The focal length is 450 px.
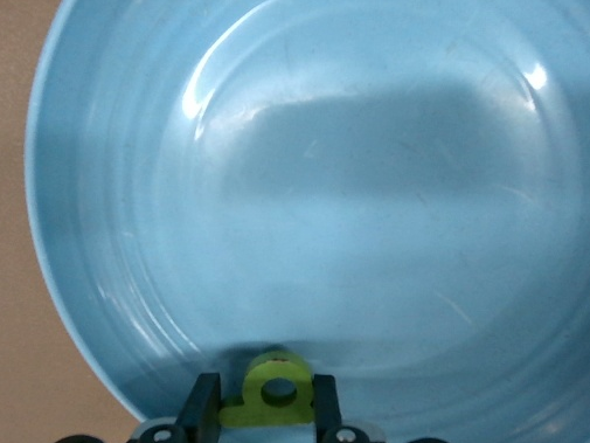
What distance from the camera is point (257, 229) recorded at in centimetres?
15.1

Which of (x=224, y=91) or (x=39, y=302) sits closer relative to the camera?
(x=224, y=91)

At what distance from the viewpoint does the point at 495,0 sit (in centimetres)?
12.9

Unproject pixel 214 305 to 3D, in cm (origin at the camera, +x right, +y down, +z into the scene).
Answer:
(-2.8, 3.0, 15.7)

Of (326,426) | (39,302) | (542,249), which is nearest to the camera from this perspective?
(326,426)

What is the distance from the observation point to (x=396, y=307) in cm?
15.3

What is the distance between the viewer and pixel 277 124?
142 mm

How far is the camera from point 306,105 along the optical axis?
14.0 cm

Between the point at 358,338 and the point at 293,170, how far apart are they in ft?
0.204

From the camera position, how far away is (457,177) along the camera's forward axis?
0.464 feet

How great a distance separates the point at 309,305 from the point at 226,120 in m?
0.067

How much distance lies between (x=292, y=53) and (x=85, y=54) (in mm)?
59

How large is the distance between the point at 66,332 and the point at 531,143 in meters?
0.177

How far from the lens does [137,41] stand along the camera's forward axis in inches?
5.30

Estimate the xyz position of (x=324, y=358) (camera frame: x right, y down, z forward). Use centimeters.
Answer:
(1.0, 4.9, 15.9)

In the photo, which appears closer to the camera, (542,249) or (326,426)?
(326,426)

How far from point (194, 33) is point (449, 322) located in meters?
0.122

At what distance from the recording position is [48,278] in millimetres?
135

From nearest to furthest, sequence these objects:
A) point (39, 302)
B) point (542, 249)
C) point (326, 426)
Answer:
point (326, 426)
point (542, 249)
point (39, 302)

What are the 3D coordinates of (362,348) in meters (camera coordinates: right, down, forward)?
(0.024, 0.045, 0.157)

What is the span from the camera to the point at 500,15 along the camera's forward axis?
13.0 cm

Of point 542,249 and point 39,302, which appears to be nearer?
point 542,249

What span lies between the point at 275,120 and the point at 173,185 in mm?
39
